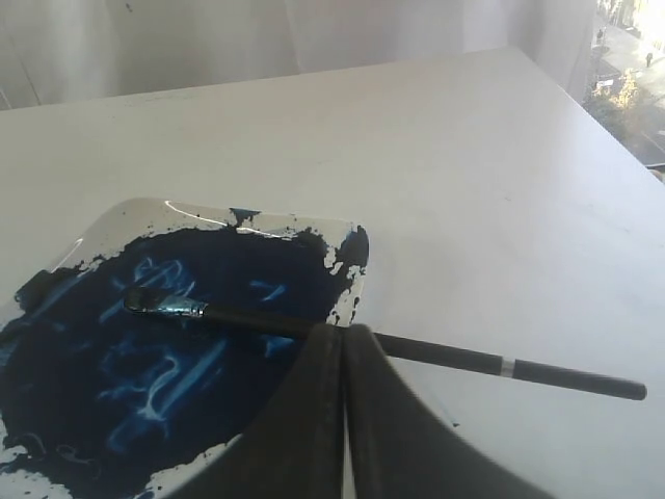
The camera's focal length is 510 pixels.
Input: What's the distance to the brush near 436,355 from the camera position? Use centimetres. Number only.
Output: 30.3
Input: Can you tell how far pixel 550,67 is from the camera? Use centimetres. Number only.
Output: 76.0
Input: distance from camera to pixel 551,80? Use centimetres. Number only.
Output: 59.8
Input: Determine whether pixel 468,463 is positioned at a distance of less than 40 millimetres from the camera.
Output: no
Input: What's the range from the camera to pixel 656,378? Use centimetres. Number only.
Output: 27.5
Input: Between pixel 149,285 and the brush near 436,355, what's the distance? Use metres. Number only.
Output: 0.211
